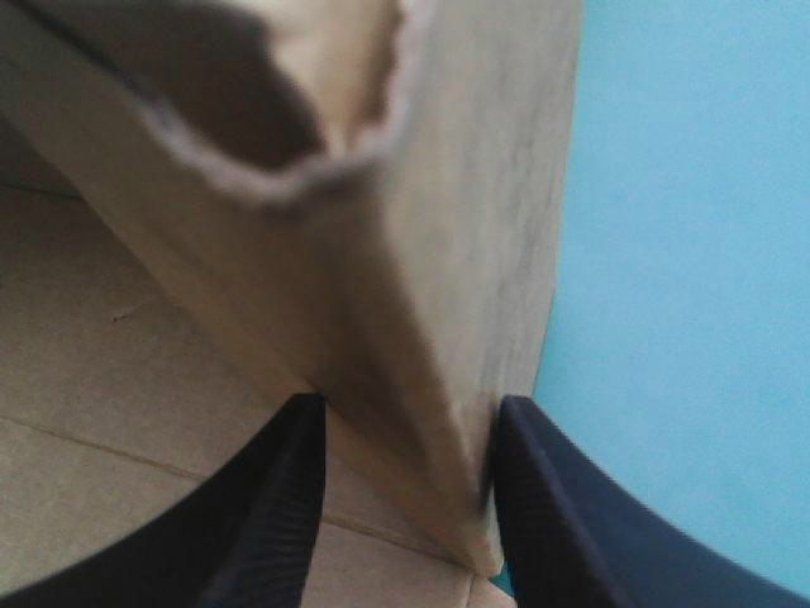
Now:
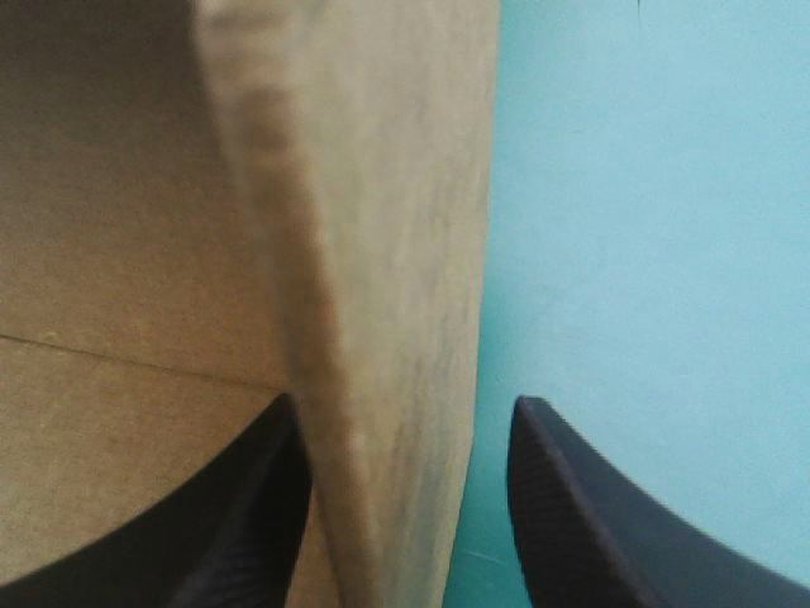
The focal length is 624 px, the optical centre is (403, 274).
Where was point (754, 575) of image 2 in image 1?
on the gripper
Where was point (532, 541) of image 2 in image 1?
on the gripper
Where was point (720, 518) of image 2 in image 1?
hidden
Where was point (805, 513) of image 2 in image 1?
hidden
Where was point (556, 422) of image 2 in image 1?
on the gripper
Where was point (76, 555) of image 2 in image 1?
on the gripper
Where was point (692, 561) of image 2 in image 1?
on the gripper
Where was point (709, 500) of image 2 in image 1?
hidden
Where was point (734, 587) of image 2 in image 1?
on the gripper
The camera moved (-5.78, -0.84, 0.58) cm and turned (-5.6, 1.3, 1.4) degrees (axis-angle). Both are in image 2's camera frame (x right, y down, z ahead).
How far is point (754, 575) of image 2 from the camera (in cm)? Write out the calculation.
In image 1: it moves with the camera, so can't triangulate
Depth: about 6.6 cm
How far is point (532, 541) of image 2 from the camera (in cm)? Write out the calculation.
In image 1: it moves with the camera, so can't triangulate
Depth: about 10.4 cm
